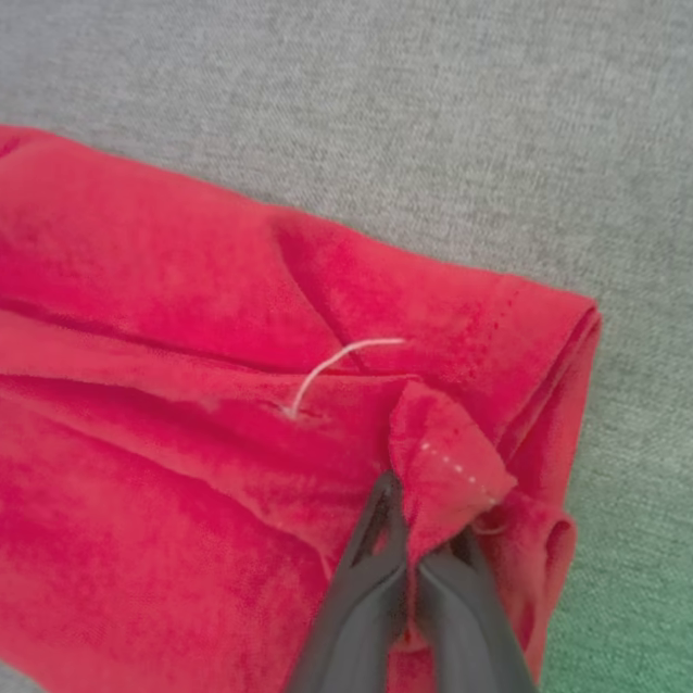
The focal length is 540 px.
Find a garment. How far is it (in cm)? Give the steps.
Position in the image: (27, 324)
Edges: (36, 679), (189, 178)
Size in the image = √((189 − 36)² + (679 − 178)²) = 524 px
True size ≈ 11.1 cm
Depth = focal length × true size / size in the image = 540 × 11.1 / 524 = 11.4 cm
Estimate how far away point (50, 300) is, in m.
0.11
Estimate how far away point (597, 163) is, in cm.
11.7
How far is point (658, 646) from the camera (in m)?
0.10
